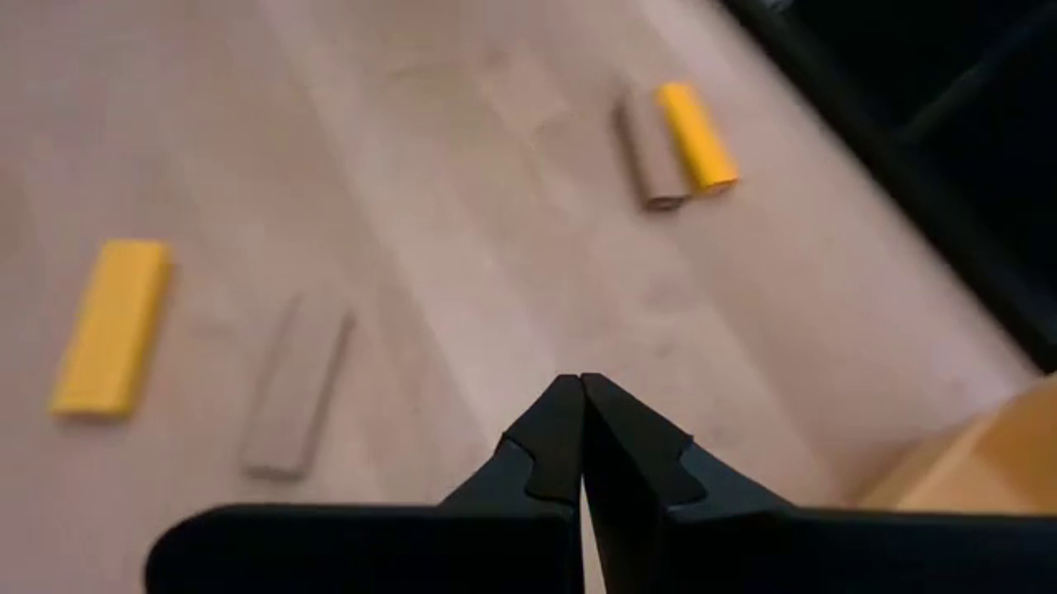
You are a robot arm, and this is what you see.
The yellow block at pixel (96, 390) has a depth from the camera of 20.2 cm.
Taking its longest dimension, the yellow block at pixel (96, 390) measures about 7.4 cm.
